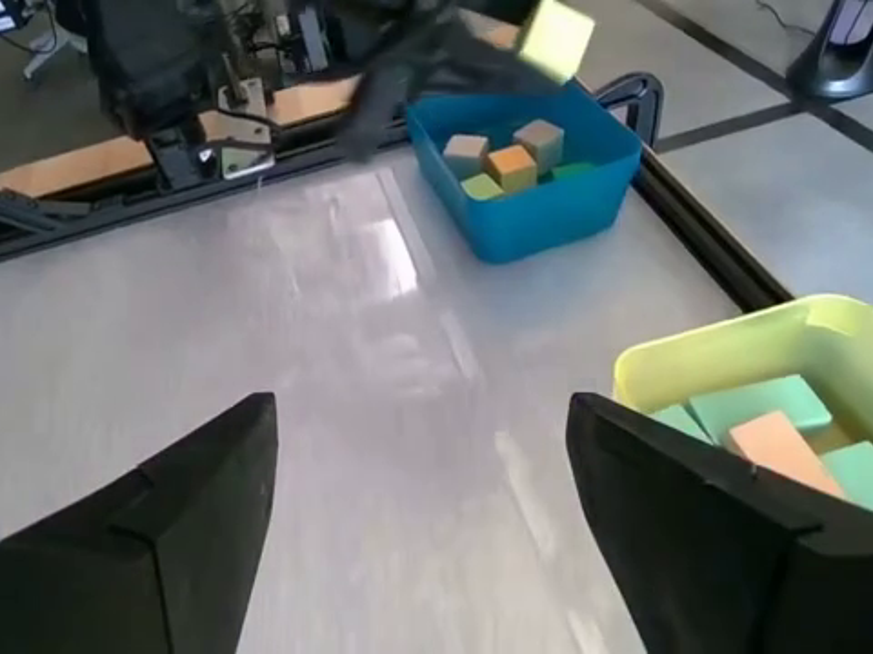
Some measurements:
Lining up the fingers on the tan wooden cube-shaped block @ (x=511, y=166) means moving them 0.107 m right and 0.010 m up.
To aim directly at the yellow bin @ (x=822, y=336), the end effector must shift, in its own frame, down.
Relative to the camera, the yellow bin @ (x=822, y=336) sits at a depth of 0.300 m.
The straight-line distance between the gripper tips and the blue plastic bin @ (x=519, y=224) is 0.329 m.
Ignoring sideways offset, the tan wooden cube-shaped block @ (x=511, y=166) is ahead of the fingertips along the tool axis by 0.380 m.
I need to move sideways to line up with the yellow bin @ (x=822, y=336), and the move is 0.226 m right.
